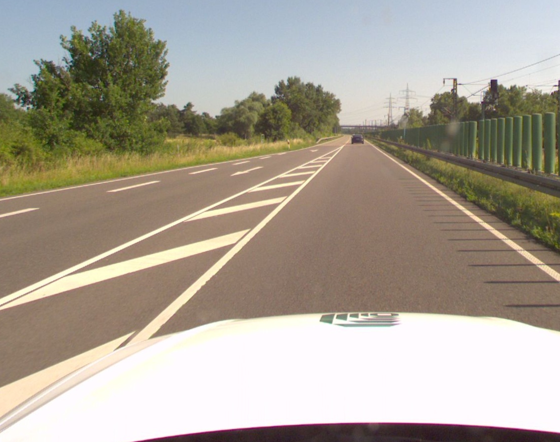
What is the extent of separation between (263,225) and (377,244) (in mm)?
2378

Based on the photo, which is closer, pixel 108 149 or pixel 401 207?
pixel 401 207

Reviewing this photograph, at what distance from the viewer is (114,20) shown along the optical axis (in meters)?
23.2

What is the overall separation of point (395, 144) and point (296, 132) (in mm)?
32513

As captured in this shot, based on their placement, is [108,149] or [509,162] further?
[108,149]

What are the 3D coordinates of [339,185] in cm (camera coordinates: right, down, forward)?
(178, -101, 1399)

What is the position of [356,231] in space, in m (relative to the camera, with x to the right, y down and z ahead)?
(1.23, 0.15, 7.52)

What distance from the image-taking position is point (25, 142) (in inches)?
765

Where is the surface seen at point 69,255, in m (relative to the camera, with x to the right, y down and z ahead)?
(-2.61, 0.38, 6.83)

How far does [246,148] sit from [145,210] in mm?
31180

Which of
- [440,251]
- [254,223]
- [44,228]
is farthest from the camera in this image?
[44,228]

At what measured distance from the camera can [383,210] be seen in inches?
370

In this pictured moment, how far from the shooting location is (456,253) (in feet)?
19.8

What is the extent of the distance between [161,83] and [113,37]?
5.80 meters

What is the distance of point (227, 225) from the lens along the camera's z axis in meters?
8.50

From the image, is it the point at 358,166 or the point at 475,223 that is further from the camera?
the point at 358,166

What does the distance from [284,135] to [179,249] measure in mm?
53592

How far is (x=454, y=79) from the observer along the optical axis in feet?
183

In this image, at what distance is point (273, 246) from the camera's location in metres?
6.87

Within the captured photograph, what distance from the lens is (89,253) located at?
6883 mm

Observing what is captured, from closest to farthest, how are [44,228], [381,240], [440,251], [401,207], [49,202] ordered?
1. [440,251]
2. [381,240]
3. [44,228]
4. [401,207]
5. [49,202]

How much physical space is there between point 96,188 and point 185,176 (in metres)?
4.16

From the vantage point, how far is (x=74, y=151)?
72.3 ft
